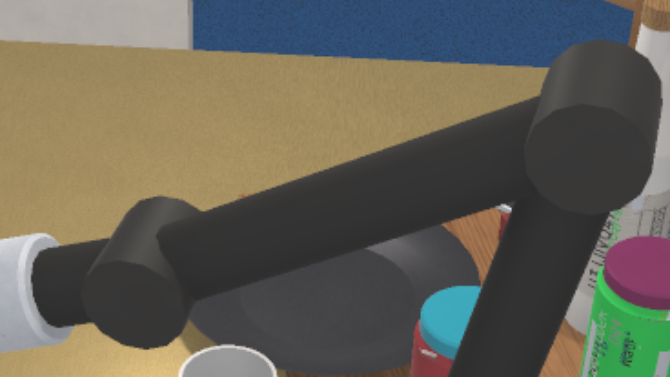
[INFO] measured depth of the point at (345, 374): 48 inches
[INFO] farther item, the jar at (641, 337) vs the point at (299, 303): The point at (299, 303)
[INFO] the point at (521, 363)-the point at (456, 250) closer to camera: The point at (521, 363)
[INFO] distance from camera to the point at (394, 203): 33 inches
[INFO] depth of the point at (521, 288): 33 inches
